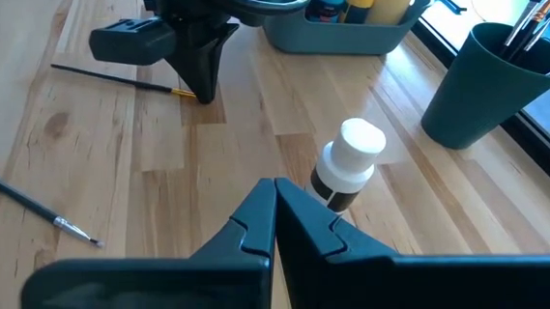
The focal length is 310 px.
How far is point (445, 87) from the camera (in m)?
0.308
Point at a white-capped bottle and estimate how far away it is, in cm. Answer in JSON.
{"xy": [342, 173], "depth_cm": 19.0}
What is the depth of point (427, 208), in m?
0.274
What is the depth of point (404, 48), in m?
0.451
